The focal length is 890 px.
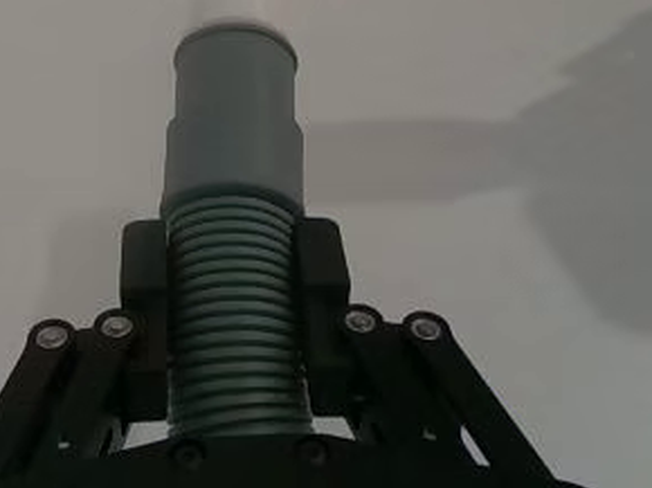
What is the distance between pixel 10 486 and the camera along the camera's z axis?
99mm

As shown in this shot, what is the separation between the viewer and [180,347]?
135 millimetres

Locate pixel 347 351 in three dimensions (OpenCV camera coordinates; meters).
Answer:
(0.003, 0.015, 0.134)

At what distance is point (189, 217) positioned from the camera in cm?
14.4

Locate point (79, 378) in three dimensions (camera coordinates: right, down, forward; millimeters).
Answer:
(-35, 19, 124)

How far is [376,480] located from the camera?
10.6 cm

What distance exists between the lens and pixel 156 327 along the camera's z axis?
134 mm

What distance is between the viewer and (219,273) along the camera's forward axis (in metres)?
0.14

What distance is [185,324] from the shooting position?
137 mm

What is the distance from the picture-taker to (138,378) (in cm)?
13.0

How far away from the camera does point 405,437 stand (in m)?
0.12
